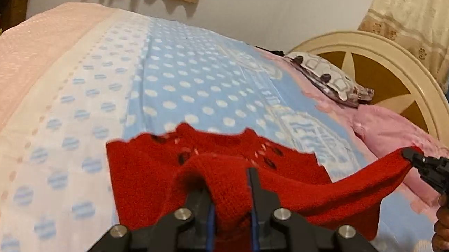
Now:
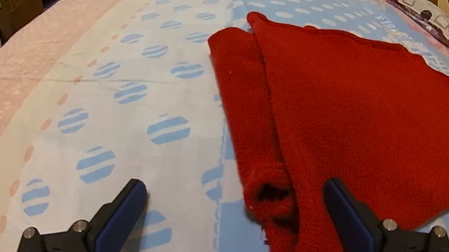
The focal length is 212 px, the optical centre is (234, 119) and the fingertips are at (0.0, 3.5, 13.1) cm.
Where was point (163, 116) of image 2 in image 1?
[80, 200]
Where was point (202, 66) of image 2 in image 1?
[101, 162]
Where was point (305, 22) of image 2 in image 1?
[185, 114]
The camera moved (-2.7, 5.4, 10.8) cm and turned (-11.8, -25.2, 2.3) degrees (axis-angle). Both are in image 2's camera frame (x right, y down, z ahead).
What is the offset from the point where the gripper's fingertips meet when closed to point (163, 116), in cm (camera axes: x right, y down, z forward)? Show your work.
Match in image 1: (80, 200)
Lens distortion: too large to triangulate
Depth by eye ≈ 14.1 cm
Right of the camera ≈ -4.9 cm
Down from the camera ≈ -0.2 cm
Offset = (right, down, depth) - fingertips = (-4.9, -0.2, 14.1) - (0.0, 3.5, 13.1) = (-4.9, -3.7, 1.0) cm
Between the fingers? no
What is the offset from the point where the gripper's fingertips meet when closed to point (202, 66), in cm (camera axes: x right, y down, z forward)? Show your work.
Match in image 1: (101, 162)
Lens distortion: too large to triangulate
Depth by eye ≈ 18.5 cm
Right of the camera ≈ -2.8 cm
Down from the camera ≈ -4.8 cm
Offset = (right, down, depth) - fingertips = (-2.8, -4.8, 18.5) - (0.0, 3.5, 13.1) = (-2.8, -8.3, 5.4) cm
Between the fingers? no
